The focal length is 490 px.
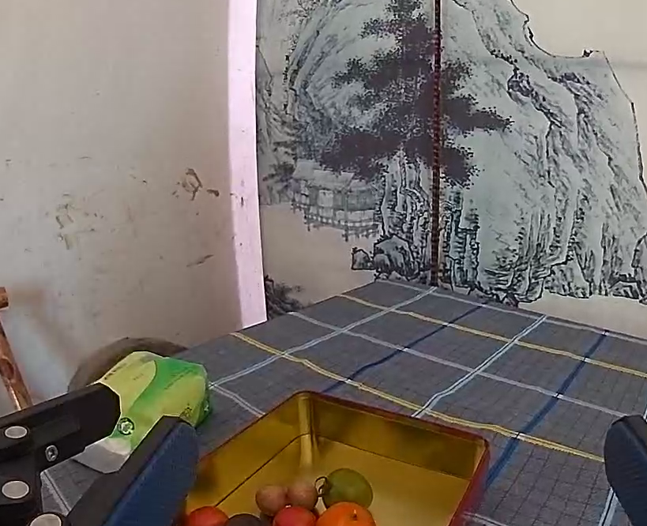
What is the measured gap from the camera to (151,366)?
1.437ft

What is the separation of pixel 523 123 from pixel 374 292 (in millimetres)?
392

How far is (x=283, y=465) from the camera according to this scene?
392 millimetres

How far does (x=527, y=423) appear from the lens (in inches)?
16.73

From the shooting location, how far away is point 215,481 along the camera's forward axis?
336 mm

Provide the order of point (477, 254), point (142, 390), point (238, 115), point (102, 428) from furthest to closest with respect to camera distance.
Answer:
1. point (238, 115)
2. point (477, 254)
3. point (142, 390)
4. point (102, 428)

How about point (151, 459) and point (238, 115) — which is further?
point (238, 115)

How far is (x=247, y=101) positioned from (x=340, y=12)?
13.33 inches

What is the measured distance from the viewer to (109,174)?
1.012 m

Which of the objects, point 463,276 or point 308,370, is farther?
point 463,276

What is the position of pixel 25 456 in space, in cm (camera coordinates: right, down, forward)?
(-8.4, 5.1, 10.7)

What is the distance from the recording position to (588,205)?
28.13 inches

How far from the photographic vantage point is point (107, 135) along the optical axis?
98.7 centimetres

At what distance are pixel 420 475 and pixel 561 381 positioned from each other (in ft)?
0.785

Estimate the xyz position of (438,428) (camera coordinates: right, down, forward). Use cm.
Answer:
(8.7, 13.0, 35.8)

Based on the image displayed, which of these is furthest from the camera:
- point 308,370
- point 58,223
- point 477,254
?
point 58,223

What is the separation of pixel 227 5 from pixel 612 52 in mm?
921

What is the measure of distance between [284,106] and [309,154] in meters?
0.135

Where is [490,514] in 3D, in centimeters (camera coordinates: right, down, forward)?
(12.0, 19.1, 31.5)

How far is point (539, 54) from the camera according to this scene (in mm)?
706

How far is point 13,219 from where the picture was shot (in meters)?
0.868

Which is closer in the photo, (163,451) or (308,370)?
(163,451)

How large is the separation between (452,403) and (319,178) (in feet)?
2.291
